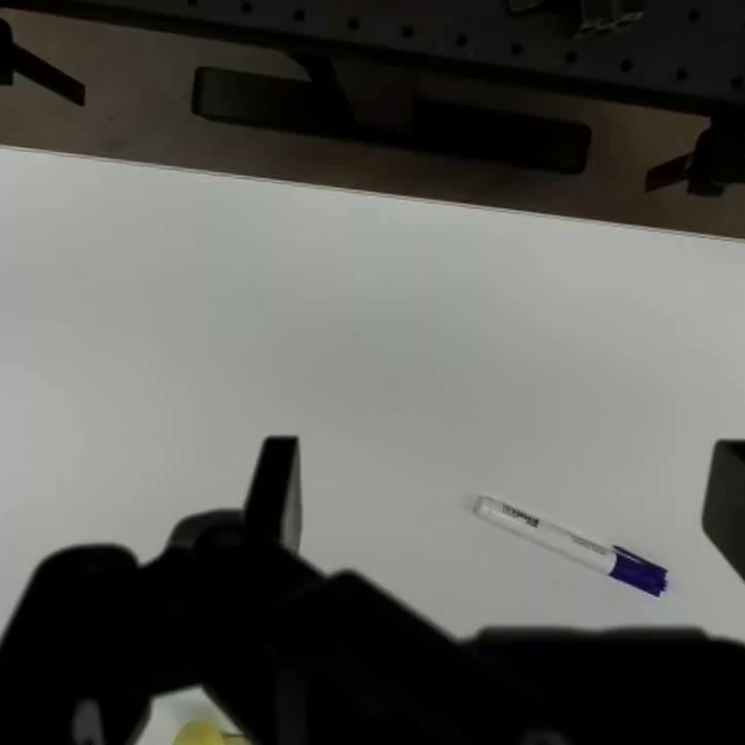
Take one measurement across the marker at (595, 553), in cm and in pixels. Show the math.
Actual size ≈ 13.6 cm
Opposite edges: (478, 501), (667, 585)
Apparent size = √((667 - 478)² + (585 - 501)²) = 207 px
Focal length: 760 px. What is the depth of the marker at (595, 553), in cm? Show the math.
Distance from the camera = focal length × actual size / apparent size = 760 × 13.6 / 207 = 49.9 cm
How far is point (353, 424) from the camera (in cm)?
50.2
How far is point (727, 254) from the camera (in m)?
0.472
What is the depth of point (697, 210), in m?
1.178
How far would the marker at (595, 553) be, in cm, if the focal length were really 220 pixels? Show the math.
Distance from the camera = focal length × actual size / apparent size = 220 × 13.6 / 207 = 14.5 cm
